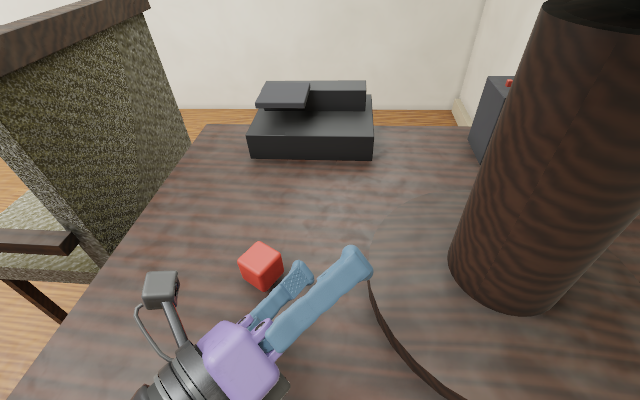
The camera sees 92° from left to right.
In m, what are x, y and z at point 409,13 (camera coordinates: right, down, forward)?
(0.567, -1.181, 1.959)

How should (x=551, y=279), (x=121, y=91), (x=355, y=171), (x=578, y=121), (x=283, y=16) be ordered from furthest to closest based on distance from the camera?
(x=283, y=16) > (x=121, y=91) > (x=355, y=171) > (x=551, y=279) > (x=578, y=121)

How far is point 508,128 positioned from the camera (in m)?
0.24

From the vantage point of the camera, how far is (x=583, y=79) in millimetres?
181

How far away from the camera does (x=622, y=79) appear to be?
0.17m

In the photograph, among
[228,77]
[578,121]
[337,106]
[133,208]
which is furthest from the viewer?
[228,77]

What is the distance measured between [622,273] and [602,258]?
0.077ft

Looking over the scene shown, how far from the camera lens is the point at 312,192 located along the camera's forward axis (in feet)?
1.75

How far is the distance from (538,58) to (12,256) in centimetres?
114.9

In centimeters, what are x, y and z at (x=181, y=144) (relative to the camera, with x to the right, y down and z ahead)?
(-44.9, -18.0, 100.4)

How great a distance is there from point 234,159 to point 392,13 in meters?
1.85

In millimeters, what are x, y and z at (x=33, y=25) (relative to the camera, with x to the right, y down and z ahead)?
(-478, -291, 517)

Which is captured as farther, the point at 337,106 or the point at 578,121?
the point at 337,106

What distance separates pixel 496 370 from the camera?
0.29m

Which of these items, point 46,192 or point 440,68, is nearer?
point 46,192

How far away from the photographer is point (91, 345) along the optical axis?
1.163 feet

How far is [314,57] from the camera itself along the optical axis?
7.199ft

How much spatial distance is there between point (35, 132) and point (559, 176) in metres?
0.75

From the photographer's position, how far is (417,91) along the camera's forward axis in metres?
2.29

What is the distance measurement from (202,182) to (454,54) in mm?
2124

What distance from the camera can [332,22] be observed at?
80.08 inches

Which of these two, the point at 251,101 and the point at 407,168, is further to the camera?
the point at 251,101

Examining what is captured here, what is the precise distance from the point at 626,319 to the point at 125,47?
1.02 meters
